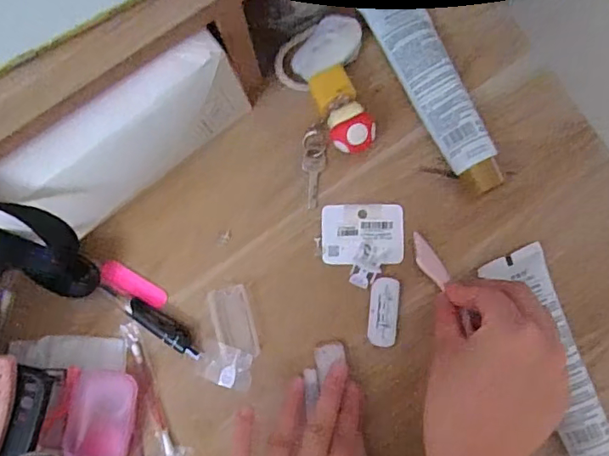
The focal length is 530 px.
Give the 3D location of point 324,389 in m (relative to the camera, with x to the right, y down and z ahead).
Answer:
(0.013, 0.105, 0.343)

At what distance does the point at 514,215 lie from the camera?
363 mm

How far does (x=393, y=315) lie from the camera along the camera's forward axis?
353 millimetres

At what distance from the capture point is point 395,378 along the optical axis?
0.352 metres

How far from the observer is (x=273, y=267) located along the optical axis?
1.192 feet

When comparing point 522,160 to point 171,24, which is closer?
point 171,24

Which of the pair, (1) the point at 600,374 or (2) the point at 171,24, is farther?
(1) the point at 600,374

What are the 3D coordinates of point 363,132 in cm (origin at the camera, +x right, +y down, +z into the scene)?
(3.8, -6.2, 34.6)

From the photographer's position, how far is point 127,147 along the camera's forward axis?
0.294 m

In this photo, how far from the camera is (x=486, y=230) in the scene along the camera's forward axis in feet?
1.194

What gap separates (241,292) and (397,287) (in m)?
0.106

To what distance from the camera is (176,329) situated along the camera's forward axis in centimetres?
35.6

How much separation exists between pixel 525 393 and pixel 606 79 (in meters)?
1.173

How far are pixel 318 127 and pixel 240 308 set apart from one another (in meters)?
0.134

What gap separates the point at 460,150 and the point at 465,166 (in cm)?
1.0

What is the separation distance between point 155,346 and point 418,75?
25.3 cm

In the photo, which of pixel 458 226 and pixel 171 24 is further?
pixel 458 226

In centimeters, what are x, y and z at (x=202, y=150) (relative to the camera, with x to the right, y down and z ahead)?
(-7.2, -5.5, 38.1)

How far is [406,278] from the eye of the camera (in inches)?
13.98

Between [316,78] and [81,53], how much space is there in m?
0.155

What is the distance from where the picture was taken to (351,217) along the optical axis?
1.193ft
